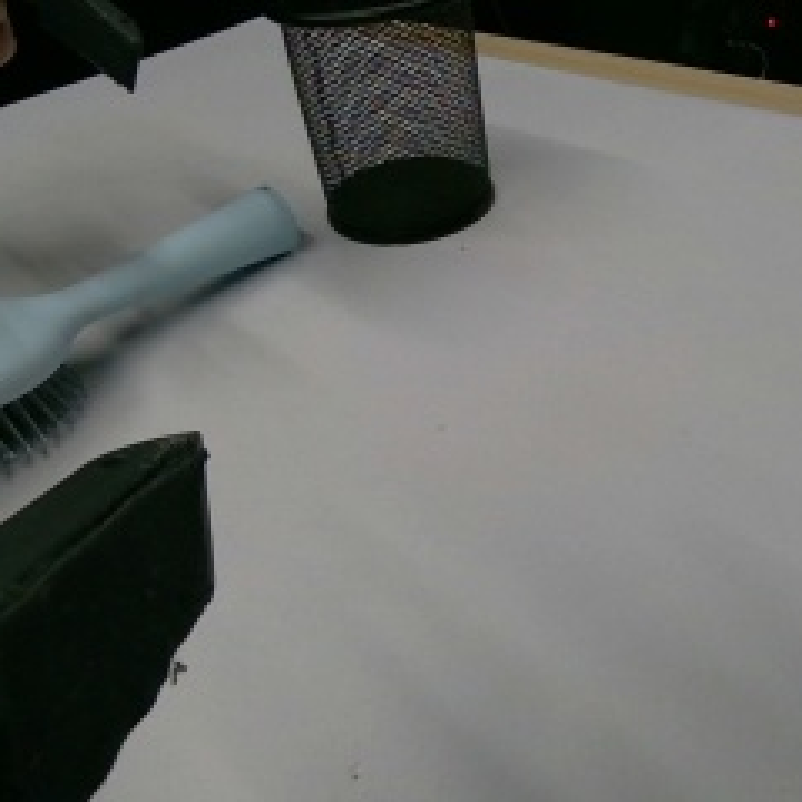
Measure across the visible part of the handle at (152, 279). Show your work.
Actual span: about 10.3 cm
Edge pixels: (69, 321), (287, 212)
Span in pixels = sqrt((287 - 69)^2 + (321 - 212)^2) = 244 px
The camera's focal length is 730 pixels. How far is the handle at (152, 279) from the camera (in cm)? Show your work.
Depth = focal length * actual span / span in pixels = 730 * 10.3 / 244 = 30.8 cm
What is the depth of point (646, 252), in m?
0.305
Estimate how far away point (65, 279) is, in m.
0.346
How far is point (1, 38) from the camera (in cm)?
28.0
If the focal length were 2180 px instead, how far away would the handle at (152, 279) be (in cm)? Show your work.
Depth = focal length * actual span / span in pixels = 2180 * 10.3 / 244 = 92.0 cm
